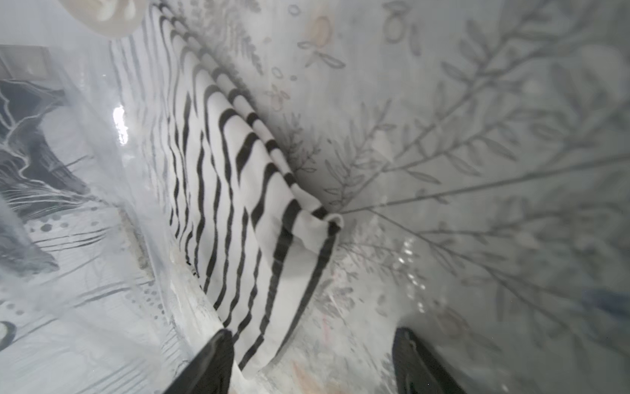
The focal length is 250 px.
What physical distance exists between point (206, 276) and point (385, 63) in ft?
0.778

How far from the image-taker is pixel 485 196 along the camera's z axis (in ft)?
0.208

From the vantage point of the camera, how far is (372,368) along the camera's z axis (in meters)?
0.115

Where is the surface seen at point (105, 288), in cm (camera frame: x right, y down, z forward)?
(-49.2, 20.1, 58.9)

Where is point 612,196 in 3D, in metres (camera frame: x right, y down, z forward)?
(0.056, 0.000, 0.048)

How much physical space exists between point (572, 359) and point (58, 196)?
0.779 meters

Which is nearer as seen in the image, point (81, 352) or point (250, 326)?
point (250, 326)

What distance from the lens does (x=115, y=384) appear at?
0.599 meters

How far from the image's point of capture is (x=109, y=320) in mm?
593

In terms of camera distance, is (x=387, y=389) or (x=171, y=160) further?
(x=171, y=160)

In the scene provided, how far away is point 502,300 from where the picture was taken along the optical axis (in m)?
0.067

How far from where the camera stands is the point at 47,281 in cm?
52.6

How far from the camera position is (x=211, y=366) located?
7.4 cm

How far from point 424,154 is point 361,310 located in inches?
2.72

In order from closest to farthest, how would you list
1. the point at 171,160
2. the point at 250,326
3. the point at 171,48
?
1. the point at 171,48
2. the point at 250,326
3. the point at 171,160

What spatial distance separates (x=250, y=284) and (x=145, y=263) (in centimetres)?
42.1

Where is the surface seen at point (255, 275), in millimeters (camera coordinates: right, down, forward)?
(-38, 46, 160)

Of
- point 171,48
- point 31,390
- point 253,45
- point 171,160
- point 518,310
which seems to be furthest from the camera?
point 31,390

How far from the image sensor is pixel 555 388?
0.065 metres

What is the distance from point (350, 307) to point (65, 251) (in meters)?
0.708

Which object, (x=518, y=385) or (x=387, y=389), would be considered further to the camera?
(x=387, y=389)

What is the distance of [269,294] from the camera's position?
0.151 meters

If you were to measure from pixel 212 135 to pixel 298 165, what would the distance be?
0.183ft
